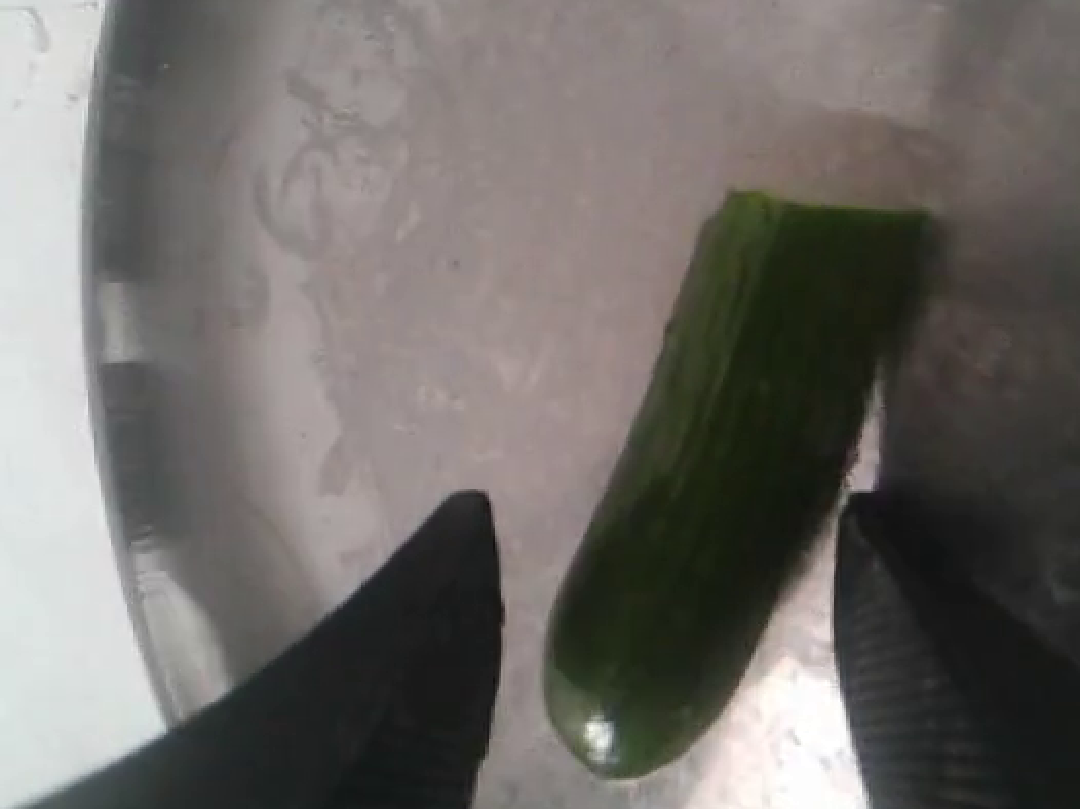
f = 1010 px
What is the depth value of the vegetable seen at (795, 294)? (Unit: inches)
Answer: approx. 4.3 in
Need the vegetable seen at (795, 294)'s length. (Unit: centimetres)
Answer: approx. 6.8 cm
